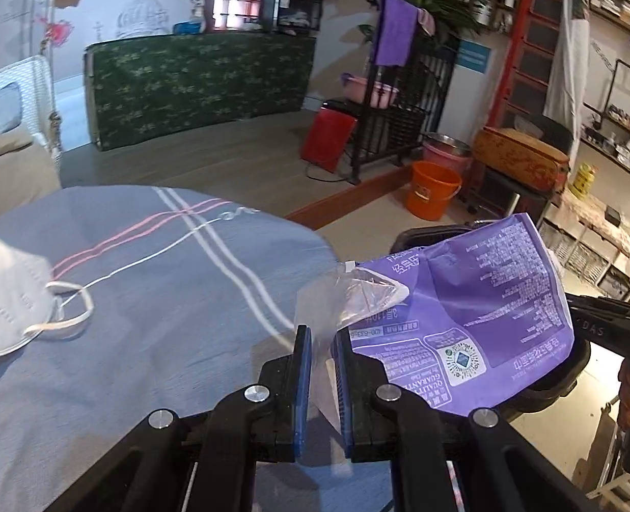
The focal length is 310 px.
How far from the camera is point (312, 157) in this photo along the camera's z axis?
5.655 feet

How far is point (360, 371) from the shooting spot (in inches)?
3.55

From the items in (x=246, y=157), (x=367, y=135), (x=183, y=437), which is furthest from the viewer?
(x=246, y=157)

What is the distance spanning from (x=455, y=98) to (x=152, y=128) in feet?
7.069

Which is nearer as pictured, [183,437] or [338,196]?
[183,437]

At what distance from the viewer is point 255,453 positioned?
63 mm

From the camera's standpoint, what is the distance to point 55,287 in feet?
0.694

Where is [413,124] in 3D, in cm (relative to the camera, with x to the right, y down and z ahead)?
(64.7, -87.3, 188.0)

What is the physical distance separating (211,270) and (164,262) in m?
0.048

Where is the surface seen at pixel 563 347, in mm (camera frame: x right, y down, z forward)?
(143, 53, 134)

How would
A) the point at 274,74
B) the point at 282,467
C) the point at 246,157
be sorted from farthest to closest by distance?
the point at 274,74, the point at 246,157, the point at 282,467

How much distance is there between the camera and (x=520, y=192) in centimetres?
129.3

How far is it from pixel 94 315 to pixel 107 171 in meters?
1.691

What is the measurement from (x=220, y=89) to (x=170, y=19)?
2.647 feet

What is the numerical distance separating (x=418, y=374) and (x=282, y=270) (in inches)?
6.43

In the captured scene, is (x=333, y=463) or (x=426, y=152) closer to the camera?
(x=333, y=463)

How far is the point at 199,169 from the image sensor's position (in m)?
1.540

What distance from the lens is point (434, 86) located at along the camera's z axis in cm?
192.3

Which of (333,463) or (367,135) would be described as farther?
(367,135)

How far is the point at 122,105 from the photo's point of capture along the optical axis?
5.224ft

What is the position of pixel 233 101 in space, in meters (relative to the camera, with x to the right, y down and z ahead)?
(-0.645, -1.202, 2.174)

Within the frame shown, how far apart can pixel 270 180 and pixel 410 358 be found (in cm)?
147.1

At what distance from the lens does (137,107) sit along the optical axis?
1.668m
